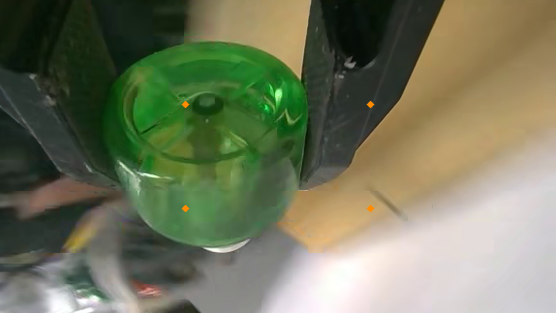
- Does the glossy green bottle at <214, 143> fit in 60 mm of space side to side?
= Yes
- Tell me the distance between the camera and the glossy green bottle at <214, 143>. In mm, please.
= 72
